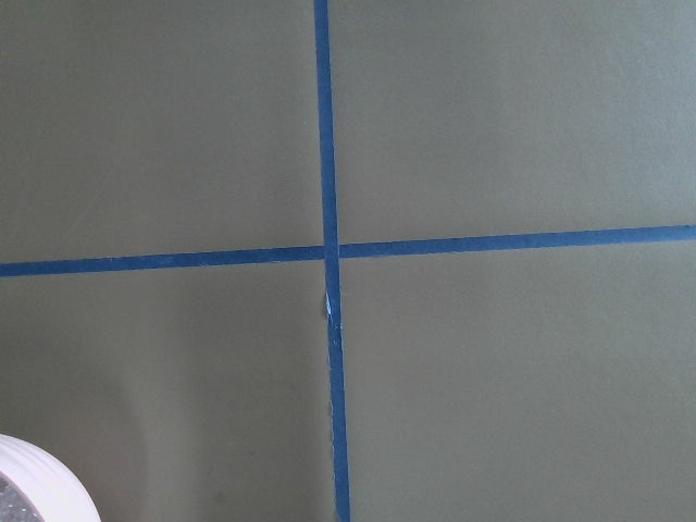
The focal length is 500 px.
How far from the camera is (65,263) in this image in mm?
371

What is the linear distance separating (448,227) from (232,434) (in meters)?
0.212

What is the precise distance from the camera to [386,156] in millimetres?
363

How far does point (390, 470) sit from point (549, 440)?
0.364 feet

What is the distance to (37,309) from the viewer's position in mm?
370

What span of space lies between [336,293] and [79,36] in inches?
10.87

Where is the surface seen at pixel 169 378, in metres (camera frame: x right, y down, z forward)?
(-0.129, 0.086, 0.361)

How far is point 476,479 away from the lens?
0.346 metres

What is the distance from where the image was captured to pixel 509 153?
35.8 centimetres

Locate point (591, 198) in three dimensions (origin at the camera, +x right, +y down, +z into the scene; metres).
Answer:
(0.170, -0.043, 0.353)

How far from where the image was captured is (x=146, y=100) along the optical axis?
1.229ft

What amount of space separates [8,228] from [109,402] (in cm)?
15.1

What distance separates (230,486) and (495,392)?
197 mm

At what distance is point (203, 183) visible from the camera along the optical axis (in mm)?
369

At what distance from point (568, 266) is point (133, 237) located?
0.313 meters

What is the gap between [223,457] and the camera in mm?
356

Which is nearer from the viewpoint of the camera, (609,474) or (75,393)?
(609,474)

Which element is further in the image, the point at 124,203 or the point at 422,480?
the point at 124,203

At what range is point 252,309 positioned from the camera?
361 millimetres

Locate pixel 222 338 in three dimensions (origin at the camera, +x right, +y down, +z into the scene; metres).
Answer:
(-0.091, 0.057, 0.361)
